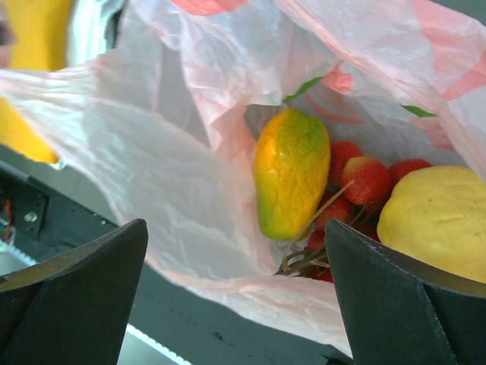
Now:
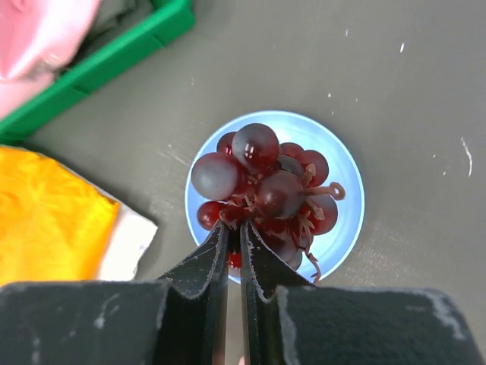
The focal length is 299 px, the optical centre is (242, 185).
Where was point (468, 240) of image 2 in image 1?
out of view
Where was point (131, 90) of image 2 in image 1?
out of view
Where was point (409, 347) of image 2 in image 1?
on the gripper
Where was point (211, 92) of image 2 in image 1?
out of view
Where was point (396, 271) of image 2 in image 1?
out of view
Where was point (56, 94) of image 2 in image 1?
out of view
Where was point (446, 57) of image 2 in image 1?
out of view
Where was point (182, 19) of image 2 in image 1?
out of view
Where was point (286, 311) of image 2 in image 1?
on the gripper
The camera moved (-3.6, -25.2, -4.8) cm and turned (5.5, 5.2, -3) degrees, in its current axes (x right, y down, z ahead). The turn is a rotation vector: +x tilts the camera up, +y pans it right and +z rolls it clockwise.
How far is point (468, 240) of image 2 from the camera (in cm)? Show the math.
In image 1: out of view, so can't triangulate
Estimated depth ≈ 31.1 cm
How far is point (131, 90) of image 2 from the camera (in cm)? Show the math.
In image 1: out of view, so can't triangulate
Estimated depth ≈ 39.8 cm
